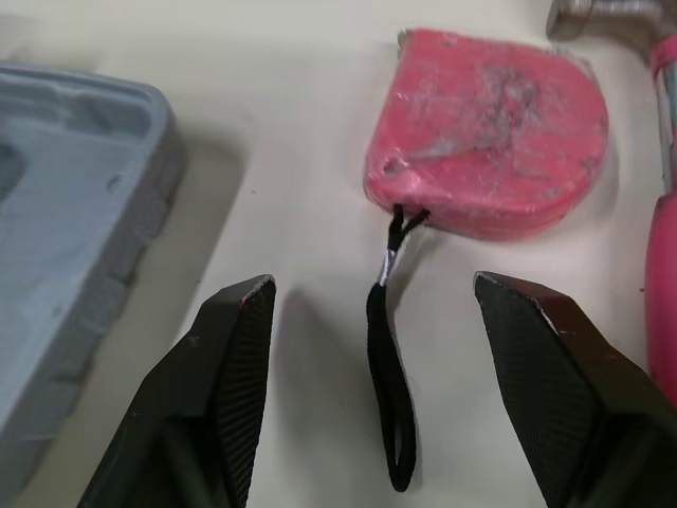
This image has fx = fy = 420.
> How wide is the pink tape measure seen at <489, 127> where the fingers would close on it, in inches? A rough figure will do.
Approximately 2in.
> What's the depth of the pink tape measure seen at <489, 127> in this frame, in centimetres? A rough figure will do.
Approximately 11cm.
